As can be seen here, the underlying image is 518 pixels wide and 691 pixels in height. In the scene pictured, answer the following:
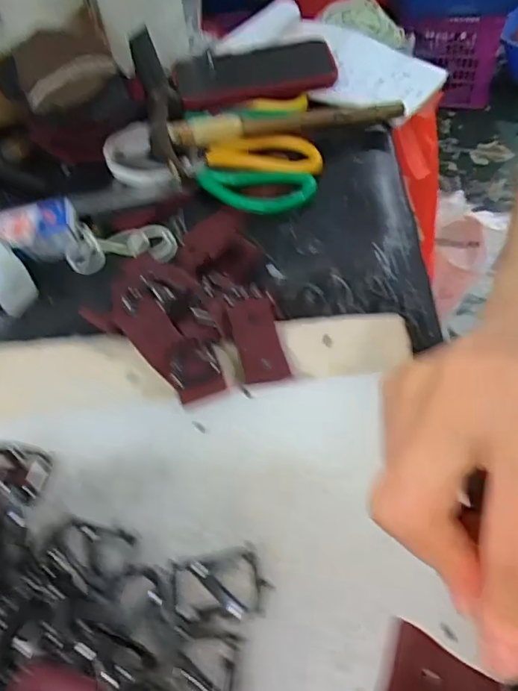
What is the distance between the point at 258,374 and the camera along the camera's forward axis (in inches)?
12.87

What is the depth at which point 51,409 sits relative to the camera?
0.31 metres

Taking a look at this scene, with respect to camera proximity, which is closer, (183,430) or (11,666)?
(11,666)

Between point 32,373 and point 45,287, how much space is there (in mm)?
113

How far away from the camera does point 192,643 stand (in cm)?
22.4

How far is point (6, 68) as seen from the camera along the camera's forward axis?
549 millimetres

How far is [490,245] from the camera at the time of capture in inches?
39.06

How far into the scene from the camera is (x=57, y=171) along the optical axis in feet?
1.73

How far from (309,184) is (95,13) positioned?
33.2 cm

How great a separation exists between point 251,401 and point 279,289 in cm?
13.1

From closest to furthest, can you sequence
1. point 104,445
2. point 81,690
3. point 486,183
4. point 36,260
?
point 81,690, point 104,445, point 36,260, point 486,183

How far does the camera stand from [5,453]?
28.5 cm

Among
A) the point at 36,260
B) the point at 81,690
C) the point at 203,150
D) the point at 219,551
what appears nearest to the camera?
the point at 81,690

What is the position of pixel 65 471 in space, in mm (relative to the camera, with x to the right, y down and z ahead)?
(-98, 64, 278)

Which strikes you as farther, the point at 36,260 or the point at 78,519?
the point at 36,260

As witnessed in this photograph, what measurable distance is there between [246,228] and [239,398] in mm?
195

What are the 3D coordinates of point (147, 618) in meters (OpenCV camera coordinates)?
(-0.047, 0.115, 0.230)

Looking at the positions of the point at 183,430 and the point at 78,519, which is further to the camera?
the point at 183,430

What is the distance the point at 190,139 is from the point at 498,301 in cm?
37.3

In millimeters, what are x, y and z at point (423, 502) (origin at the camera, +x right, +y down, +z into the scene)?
(45, 43, 149)

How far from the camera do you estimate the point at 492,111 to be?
79.67 inches

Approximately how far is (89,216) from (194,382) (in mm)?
247

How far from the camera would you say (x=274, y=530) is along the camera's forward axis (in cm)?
25.0
